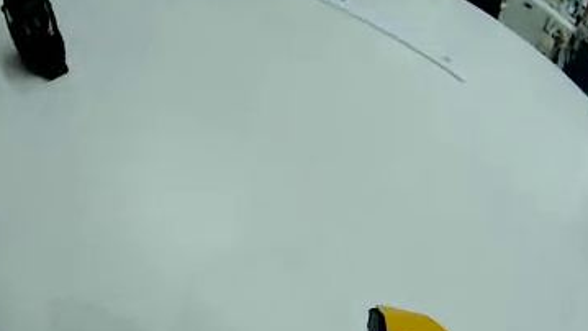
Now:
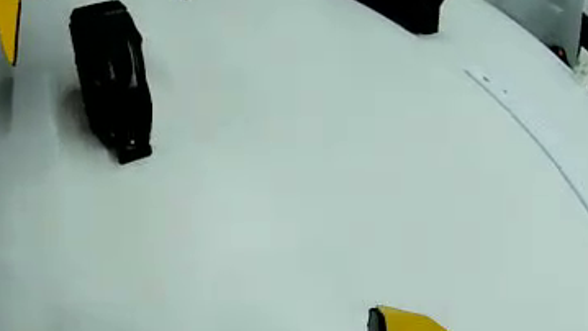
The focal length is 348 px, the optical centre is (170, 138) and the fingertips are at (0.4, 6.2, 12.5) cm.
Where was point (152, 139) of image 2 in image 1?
[67, 61]
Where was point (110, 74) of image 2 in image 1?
[36, 24]
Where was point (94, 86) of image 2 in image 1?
[25, 35]
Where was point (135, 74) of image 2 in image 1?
[51, 25]
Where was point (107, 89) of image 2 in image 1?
[35, 38]
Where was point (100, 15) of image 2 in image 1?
out of view
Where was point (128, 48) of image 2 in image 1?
[45, 9]
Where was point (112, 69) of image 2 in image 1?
[37, 21]
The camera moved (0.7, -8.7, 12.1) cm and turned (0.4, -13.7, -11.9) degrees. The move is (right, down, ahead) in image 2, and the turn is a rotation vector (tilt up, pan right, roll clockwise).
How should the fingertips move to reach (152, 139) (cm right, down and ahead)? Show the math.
In image 1: (67, 61)
Lens distortion: too large to triangulate
Estimated depth ≈ 24.5 cm
Right of the camera = (x - centre x) * depth / focal length = (152 - 170) * 24.5 / 348 = -1.3 cm
Down from the camera = (y - centre y) * depth / focal length = (139 - 138) * 24.5 / 348 = 0.1 cm
Offset = (right, down, depth) - fingertips = (-1.3, 0.1, 24.5) - (0.4, 6.2, 12.5) = (-1.7, -6.1, 12.0) cm
Between the fingers? no
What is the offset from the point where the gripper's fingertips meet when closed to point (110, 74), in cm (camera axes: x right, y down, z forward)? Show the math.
In image 1: (36, 24)
Lens distortion: too large to triangulate
Estimated depth ≈ 23.1 cm
Right of the camera = (x - centre x) * depth / focal length = (110 - 170) * 23.1 / 348 = -4.0 cm
Down from the camera = (y - centre y) * depth / focal length = (74 - 138) * 23.1 / 348 = -4.2 cm
Offset = (right, down, depth) - fingertips = (-4.0, -4.2, 23.1) - (0.4, 6.2, 12.5) = (-4.4, -10.4, 10.6) cm
Between the fingers? no
